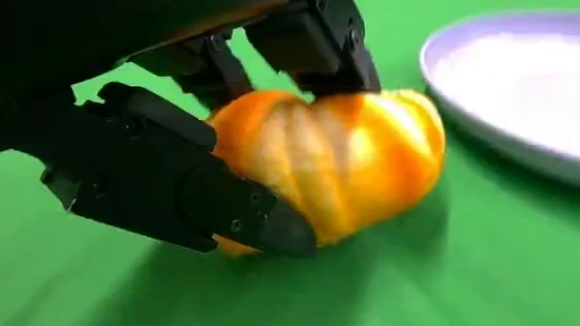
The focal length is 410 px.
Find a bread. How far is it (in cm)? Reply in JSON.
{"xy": [329, 158], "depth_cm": 13.1}
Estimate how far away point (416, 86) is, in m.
0.27
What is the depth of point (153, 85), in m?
0.29
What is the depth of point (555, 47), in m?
0.29
